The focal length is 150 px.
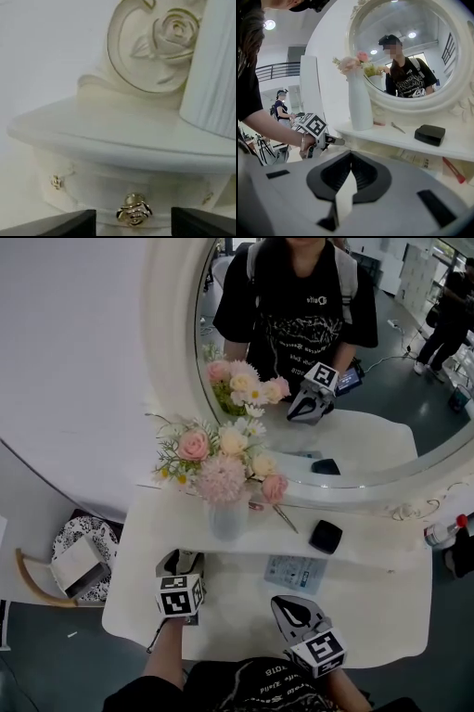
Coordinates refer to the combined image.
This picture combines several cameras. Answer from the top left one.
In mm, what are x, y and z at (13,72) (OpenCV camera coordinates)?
(-174, -80, 221)

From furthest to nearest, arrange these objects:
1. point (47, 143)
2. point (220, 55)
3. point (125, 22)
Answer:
point (125, 22) > point (220, 55) > point (47, 143)

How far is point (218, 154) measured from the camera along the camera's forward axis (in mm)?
75

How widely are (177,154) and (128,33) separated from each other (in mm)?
161

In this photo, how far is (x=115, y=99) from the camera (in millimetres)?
186

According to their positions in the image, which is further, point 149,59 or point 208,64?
point 149,59

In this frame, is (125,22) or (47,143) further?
(125,22)

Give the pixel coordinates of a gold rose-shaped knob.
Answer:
(135, 211)

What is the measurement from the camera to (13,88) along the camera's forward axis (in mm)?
228

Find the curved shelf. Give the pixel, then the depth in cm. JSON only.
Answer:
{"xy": [119, 135], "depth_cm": 8.7}

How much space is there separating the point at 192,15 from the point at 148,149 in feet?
0.568

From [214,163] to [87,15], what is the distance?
226mm

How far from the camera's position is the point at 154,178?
8.3cm

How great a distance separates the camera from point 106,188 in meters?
0.092

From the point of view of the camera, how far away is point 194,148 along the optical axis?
0.080 meters

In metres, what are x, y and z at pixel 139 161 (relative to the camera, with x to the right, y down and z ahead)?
(0.011, 0.022, 0.072)

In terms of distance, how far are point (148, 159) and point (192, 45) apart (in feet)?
0.478

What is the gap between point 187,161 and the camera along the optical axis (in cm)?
7.2

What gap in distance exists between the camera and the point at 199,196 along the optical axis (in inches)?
3.51
